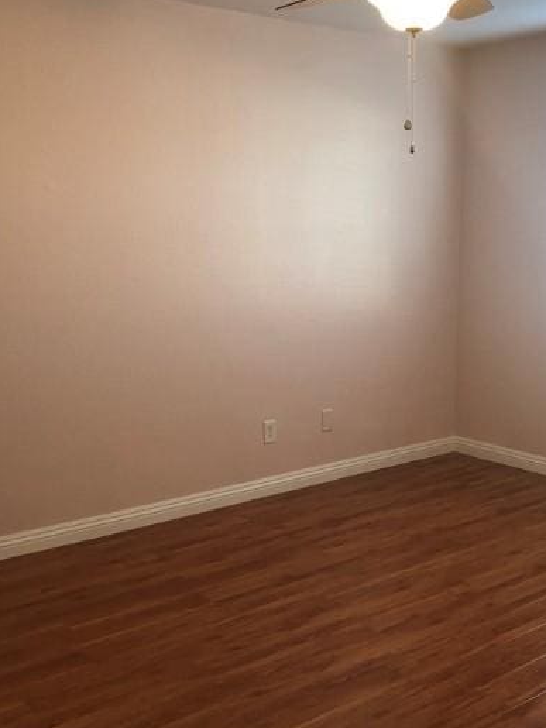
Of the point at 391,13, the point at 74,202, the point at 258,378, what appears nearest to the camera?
the point at 391,13

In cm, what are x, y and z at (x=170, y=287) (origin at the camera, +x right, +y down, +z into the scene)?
(-50, -38, 415)

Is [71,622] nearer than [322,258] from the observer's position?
Yes

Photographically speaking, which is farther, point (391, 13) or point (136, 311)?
point (136, 311)

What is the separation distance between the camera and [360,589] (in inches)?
136

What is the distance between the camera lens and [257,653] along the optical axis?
295 cm

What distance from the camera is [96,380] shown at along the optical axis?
157 inches

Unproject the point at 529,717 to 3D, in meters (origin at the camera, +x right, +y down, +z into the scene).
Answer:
(0.78, 1.08, 2.54)

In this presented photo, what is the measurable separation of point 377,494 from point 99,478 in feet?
5.03

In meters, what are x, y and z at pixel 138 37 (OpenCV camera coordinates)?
(-0.61, -1.50, 3.89)

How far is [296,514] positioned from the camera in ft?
14.3

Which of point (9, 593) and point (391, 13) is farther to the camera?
point (9, 593)

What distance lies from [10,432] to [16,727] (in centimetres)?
149

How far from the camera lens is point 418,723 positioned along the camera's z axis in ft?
8.32

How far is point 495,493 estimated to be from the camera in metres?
4.65

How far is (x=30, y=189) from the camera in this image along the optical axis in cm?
370

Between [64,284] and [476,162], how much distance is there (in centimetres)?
274

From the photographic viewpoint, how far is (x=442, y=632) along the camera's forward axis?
3.08 metres

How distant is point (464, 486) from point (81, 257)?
247 centimetres

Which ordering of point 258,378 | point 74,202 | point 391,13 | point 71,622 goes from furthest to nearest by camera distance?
point 258,378 > point 74,202 > point 71,622 > point 391,13

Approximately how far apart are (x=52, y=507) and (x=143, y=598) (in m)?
0.78

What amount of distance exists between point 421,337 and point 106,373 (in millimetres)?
2122

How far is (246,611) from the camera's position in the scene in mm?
3272
